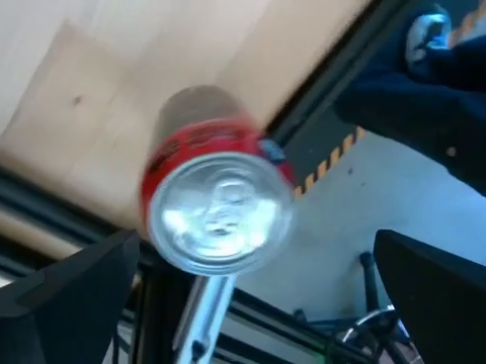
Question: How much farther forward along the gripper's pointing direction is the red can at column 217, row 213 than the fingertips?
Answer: 1.6 centimeters

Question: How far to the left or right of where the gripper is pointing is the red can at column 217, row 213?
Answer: left by 1.3 centimeters

